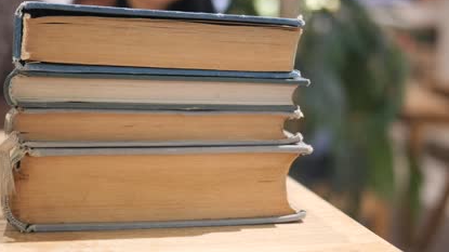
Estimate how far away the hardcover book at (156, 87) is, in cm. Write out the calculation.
Edges: (5, 89), (292, 94)
True span ≈ 19.6 cm
Span in the image = sqrt((292 - 5)^2 + (94 - 89)^2) = 287 px
Focal length ≈ 1100 px
Depth = focal length * true span / span in the image = 1100 * 19.6 / 287 = 75.1 cm
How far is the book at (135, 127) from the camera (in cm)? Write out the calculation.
Edges: (5, 125), (284, 127)
True span ≈ 19.3 cm
Span in the image = sqrt((284 - 5)^2 + (127 - 125)^2) = 279 px
Depth = focal length * true span / span in the image = 1100 * 19.3 / 279 = 76.1 cm
